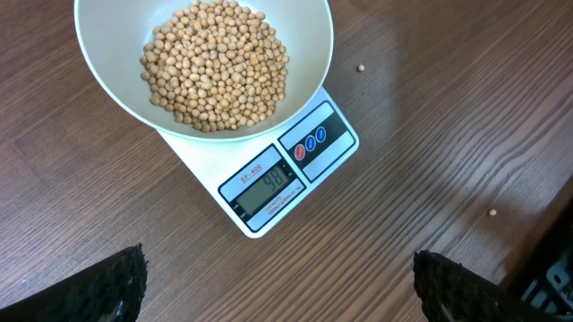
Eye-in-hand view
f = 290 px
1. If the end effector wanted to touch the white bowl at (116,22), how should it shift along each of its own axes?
Left: 12.2 cm / up: 7.1 cm / forward: 15.8 cm.
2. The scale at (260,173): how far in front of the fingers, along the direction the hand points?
16.7 cm.
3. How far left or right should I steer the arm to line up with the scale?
Left: 2.5 cm.
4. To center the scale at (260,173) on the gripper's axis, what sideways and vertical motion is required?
Left: 2.5 cm / down: 5.7 cm.
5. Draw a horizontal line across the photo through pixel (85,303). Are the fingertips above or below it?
Above.
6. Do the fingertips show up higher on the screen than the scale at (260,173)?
No.
